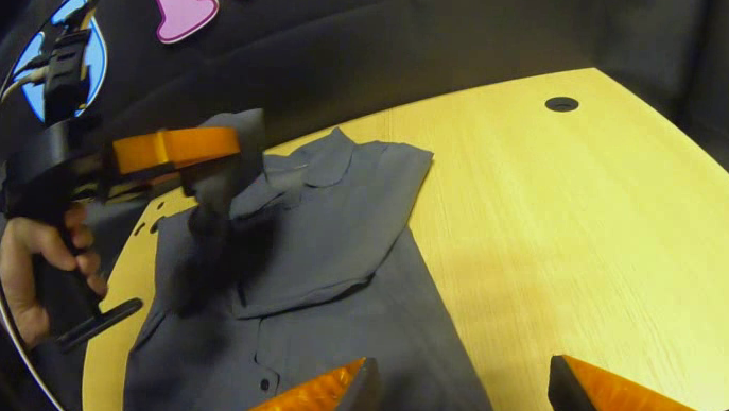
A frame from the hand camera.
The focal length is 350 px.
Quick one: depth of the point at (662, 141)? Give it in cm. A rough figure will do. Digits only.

31

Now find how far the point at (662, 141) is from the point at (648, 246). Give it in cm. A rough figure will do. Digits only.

21

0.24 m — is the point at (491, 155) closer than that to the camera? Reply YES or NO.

NO

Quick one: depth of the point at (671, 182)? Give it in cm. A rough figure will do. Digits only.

26

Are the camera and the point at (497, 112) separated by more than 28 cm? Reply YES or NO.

YES

